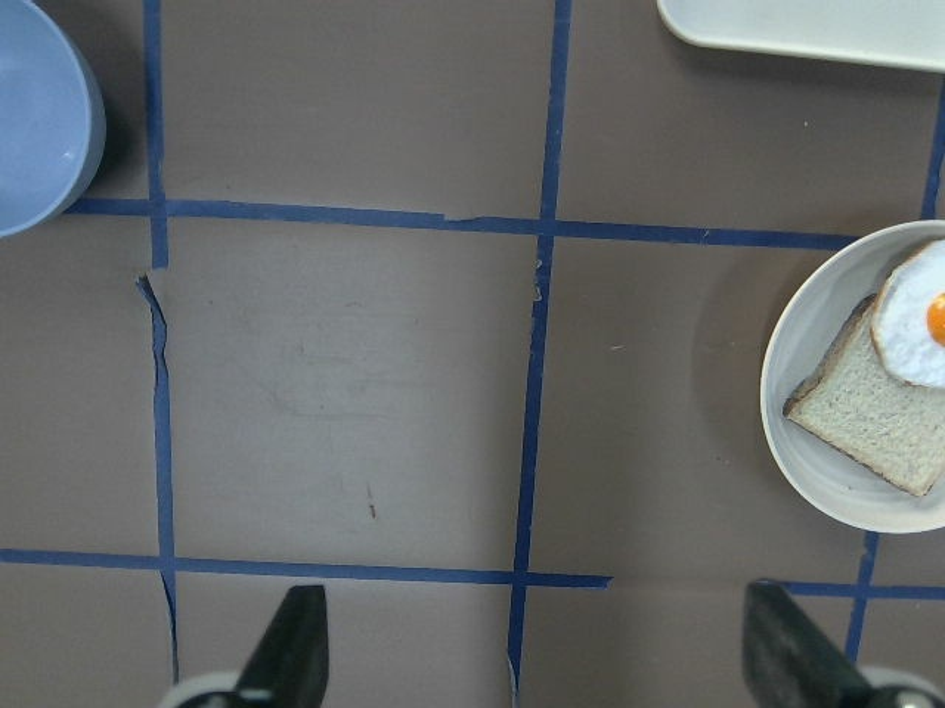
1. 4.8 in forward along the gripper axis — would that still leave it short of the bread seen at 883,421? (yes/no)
Yes.
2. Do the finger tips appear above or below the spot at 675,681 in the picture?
In the picture, the finger tips are above the spot at 675,681.
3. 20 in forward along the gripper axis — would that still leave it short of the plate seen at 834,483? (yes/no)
No.
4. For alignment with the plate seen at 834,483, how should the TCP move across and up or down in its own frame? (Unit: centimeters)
It's 22.4 cm right and 6.0 cm down in the gripper's frame.
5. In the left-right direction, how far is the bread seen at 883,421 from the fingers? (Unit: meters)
Something like 0.245 m right.
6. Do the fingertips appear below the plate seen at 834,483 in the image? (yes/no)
Yes.
